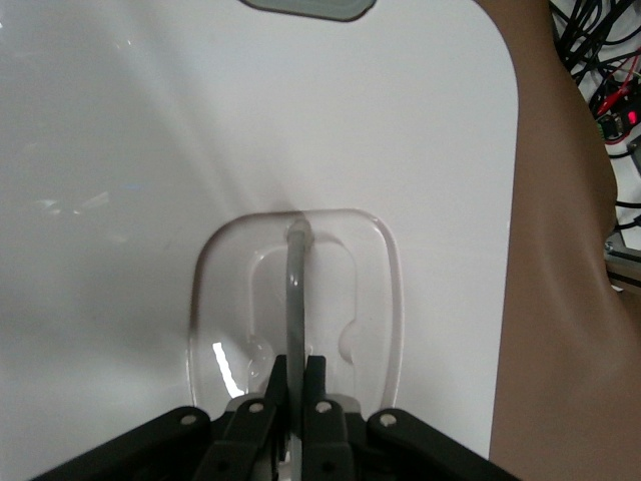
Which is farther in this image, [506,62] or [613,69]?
[613,69]

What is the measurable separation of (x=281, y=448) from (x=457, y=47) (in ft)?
0.560

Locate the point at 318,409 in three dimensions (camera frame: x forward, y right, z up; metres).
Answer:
(0.117, -0.001, -0.050)

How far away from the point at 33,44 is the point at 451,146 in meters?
0.159

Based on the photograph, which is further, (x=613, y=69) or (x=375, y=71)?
(x=613, y=69)

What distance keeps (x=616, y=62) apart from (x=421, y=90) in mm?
470

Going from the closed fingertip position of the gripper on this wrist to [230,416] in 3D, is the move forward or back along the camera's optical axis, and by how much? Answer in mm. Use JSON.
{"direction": "back", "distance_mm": 46}

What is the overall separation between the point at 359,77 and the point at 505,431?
1.902 ft

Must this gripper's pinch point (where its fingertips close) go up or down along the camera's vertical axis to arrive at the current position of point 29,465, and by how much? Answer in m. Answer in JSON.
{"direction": "down", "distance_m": 0.021}

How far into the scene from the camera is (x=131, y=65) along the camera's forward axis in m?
0.131

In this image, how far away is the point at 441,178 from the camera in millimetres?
178

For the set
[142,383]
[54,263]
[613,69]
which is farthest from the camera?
[613,69]

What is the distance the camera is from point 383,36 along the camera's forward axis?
0.155 metres

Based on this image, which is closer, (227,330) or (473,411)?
(227,330)

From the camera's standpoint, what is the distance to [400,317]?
18.8 cm

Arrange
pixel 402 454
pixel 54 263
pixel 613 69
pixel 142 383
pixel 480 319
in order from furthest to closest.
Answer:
pixel 613 69
pixel 480 319
pixel 142 383
pixel 54 263
pixel 402 454

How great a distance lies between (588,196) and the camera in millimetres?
497

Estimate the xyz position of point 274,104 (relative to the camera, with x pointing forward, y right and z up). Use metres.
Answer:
(0.149, -0.019, 0.054)

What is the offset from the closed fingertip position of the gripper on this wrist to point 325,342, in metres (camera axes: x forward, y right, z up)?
(0.013, 0.011, 0.018)

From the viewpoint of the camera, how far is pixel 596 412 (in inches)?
22.51

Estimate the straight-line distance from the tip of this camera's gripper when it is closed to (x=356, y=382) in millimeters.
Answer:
34

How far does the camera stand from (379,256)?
178mm

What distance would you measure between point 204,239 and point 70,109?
6.2 cm

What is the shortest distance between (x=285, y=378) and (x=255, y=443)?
47 mm

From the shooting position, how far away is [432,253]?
0.185 metres

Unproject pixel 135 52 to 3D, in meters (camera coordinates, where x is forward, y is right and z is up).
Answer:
(0.131, -0.064, 0.065)

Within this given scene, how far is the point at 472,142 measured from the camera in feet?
0.584
